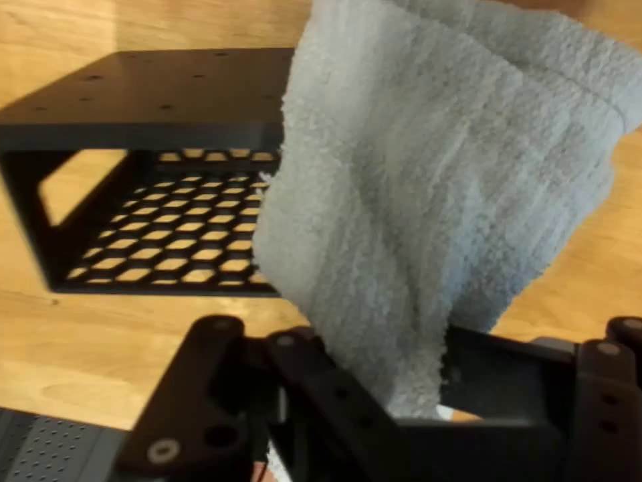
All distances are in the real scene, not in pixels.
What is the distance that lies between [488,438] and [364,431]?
0.084 ft

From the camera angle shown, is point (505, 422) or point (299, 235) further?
point (299, 235)

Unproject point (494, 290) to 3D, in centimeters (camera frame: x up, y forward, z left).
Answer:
(-1.4, 13.9, -4.9)

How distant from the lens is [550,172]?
0.441 feet

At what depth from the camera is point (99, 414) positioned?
1.526ft

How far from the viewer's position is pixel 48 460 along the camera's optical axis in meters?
0.998

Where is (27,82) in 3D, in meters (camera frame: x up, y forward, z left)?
(0.099, 0.300, 0.183)

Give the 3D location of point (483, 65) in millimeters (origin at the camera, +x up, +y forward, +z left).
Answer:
(46, 130, -43)

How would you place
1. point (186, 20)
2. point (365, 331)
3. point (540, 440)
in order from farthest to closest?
point (186, 20) > point (365, 331) > point (540, 440)

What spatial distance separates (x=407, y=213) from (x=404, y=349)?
0.118ft

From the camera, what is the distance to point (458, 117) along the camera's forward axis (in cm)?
13.2

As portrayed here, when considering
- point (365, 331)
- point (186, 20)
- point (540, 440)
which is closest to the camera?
point (540, 440)

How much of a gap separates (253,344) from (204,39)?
222 millimetres

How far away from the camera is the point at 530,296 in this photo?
36.8 cm

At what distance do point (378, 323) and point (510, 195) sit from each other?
5.0 cm

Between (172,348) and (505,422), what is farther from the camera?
(172,348)

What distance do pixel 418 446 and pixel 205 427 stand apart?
3.9cm

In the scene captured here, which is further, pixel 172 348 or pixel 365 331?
pixel 172 348

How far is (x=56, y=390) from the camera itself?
0.451 meters

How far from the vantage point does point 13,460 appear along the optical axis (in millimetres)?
968

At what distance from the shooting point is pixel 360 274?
0.129m

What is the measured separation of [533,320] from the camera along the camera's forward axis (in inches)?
5.78

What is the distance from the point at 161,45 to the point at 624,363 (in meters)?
0.276
